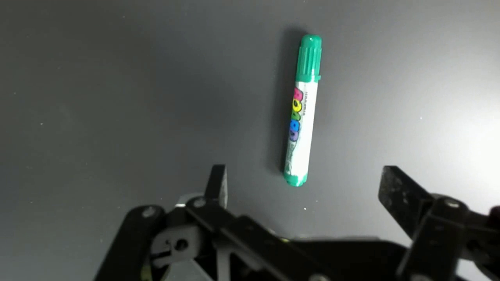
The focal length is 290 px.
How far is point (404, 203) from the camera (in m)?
0.136
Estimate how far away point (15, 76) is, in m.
0.233
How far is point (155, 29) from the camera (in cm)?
21.9
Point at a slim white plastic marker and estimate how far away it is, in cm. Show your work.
Position in the image: (302, 113)
Edges: (293, 186), (313, 35)
Span in pixels = √((313 − 293)² + (186 − 35)²) = 152 px
Actual span ≈ 12.0 cm
Distance = focal length × actual span ÷ span in pixels = 290 × 12.0 ÷ 152 = 22.9 cm
